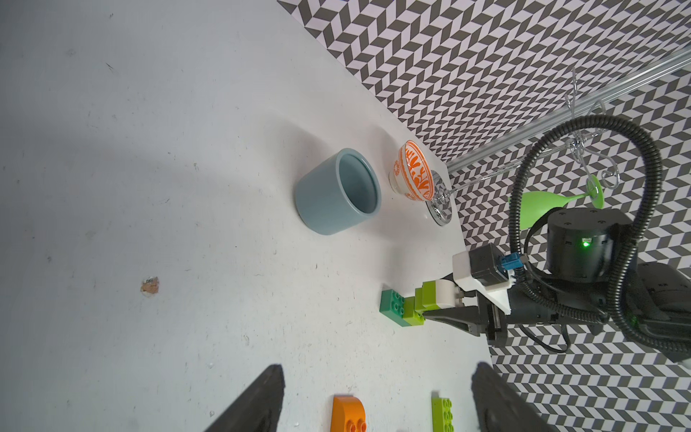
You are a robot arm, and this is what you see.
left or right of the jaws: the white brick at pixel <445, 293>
right
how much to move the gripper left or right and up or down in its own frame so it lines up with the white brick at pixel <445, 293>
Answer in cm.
10 right, 12 down
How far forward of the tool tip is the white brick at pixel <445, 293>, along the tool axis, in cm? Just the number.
19
